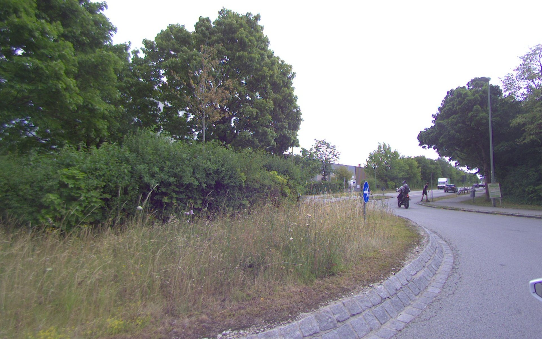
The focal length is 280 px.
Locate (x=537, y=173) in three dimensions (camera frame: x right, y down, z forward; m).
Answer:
(19.05, 0.15, 19.99)

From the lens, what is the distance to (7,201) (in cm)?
563

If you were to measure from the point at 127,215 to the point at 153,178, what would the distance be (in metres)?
0.92

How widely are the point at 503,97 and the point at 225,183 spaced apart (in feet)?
71.0

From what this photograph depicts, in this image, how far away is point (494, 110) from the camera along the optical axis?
2027 cm

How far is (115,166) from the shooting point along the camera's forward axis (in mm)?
6096

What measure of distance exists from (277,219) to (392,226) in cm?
298

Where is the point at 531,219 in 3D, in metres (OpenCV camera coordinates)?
(10.20, 1.83, 10.97)

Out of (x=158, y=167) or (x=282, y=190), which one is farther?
(x=282, y=190)

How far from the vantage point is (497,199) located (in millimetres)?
18058

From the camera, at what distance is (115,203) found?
5.63 m

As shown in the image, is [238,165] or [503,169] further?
[503,169]

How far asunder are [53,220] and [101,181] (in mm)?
1032

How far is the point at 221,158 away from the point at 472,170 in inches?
1323

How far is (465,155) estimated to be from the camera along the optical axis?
86.7ft

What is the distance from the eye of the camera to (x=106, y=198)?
18.6 feet

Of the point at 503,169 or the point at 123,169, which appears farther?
the point at 503,169

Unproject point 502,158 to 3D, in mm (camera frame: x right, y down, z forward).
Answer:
(19397, -1064, 23492)

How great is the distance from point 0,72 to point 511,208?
2109 cm

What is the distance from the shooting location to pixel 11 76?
239 inches

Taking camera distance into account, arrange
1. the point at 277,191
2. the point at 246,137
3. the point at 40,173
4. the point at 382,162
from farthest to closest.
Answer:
the point at 382,162 → the point at 246,137 → the point at 277,191 → the point at 40,173

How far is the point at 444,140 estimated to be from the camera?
69.3ft

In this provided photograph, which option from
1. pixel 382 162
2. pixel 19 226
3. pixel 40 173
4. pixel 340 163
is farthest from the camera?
pixel 382 162
